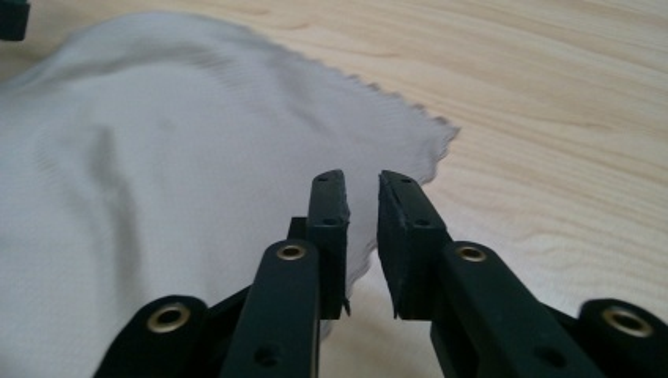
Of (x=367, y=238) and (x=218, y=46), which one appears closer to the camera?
(x=367, y=238)

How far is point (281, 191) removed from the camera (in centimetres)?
15.8

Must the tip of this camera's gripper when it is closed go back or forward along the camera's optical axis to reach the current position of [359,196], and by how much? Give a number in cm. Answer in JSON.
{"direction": "forward", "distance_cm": 4.2}

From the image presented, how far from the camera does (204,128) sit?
0.594 feet

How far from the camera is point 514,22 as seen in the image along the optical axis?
210mm

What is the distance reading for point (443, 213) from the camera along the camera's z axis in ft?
0.482

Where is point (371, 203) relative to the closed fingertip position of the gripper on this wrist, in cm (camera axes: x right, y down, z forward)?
(0.8, 0.0, 3.9)

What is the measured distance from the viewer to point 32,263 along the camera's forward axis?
0.146 metres

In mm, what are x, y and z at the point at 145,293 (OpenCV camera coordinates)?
(-75, 42, 137)

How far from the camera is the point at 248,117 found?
183 mm

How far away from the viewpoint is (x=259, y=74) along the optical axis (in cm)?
20.0

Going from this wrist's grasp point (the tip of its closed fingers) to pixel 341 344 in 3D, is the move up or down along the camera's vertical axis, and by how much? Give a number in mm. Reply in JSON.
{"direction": "down", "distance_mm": 50}

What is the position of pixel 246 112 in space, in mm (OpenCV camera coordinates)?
(-47, -41, 185)

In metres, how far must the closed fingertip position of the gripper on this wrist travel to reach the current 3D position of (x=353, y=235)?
0.035

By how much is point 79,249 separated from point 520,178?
0.647 feet

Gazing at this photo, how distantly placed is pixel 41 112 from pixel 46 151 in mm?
35

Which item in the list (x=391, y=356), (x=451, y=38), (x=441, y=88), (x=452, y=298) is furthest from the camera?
(x=451, y=38)

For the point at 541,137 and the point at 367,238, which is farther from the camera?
the point at 541,137

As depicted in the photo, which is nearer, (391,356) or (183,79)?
(391,356)

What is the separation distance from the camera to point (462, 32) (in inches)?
8.19

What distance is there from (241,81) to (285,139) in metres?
0.053

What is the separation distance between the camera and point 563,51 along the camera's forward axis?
19.4 cm

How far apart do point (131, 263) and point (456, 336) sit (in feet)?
0.439

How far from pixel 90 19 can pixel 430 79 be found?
241mm

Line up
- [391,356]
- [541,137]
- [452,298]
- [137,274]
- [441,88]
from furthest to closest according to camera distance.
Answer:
[441,88]
[541,137]
[137,274]
[391,356]
[452,298]

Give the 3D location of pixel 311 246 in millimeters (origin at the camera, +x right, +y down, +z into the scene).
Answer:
(-5, 12, 71)

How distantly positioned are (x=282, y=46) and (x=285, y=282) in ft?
0.609
